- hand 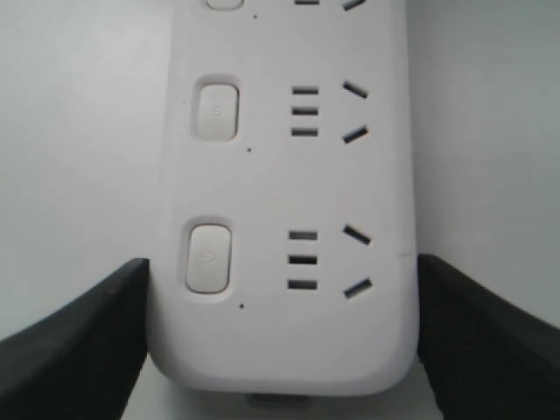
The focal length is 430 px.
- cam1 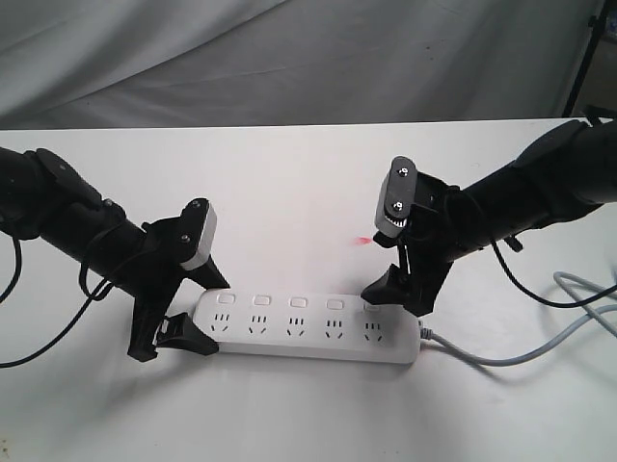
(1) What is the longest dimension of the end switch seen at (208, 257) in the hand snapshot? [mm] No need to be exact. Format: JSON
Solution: {"estimate_mm": 16}
